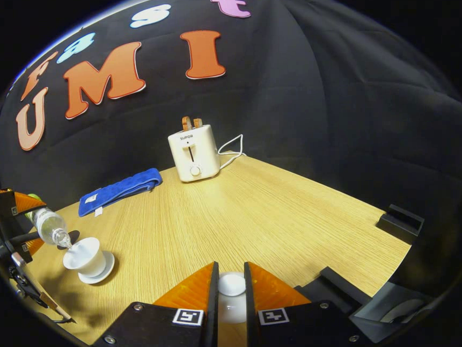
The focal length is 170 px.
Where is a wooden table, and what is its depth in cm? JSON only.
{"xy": [261, 216], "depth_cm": 28.8}
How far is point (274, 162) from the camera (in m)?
0.866
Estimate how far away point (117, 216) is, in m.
0.402
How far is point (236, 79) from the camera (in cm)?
65.7
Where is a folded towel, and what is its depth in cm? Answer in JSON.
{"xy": [121, 191], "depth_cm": 53.1}
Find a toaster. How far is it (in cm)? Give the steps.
Position in the image: (193, 151)
Edges: (172, 154), (215, 142)
Apparent size = sqrt((215 - 172)^2 + (154 - 142)^2) = 45 px
True size: about 13.9 cm
Distance from the camera = focal length * true size / apparent size = 170 * 13.9 / 45 = 52.5 cm
